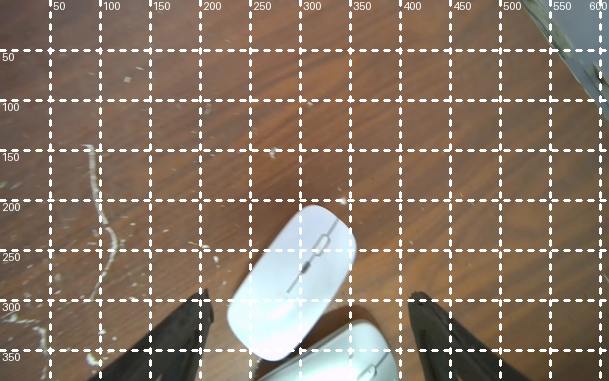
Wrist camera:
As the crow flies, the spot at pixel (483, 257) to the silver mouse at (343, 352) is 5.4 inches.
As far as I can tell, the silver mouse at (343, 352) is 5.9 inches from the camera.
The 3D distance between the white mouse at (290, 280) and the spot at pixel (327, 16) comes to 8.8 inches.
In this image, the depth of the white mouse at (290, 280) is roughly 6.1 inches.
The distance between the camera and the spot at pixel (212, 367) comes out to 6.4 inches.
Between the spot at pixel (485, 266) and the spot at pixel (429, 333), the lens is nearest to the spot at pixel (429, 333).
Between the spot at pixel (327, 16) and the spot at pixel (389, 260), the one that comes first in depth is the spot at pixel (389, 260).
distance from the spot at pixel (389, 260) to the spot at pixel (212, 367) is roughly 6.3 inches
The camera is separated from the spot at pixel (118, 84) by 7.5 inches.
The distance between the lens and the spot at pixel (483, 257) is 7.0 inches.
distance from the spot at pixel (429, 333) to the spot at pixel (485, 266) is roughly 5.5 inches
